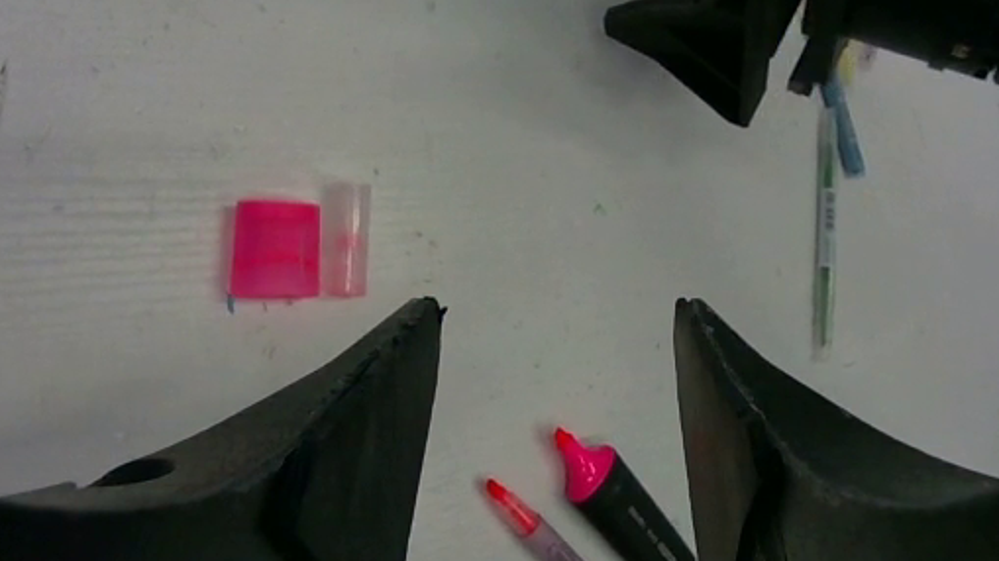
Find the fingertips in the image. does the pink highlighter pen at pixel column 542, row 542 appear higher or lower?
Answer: lower
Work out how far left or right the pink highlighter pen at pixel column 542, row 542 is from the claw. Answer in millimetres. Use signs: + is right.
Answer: -17
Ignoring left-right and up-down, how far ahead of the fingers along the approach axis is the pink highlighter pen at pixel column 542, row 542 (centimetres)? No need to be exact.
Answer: 1
